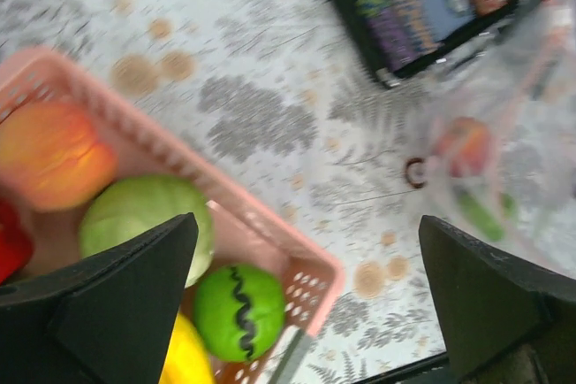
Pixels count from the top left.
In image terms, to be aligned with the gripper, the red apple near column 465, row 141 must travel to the left.
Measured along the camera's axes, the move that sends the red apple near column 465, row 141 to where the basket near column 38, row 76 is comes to 370 mm to the left, 30 mm up and 174 mm back.
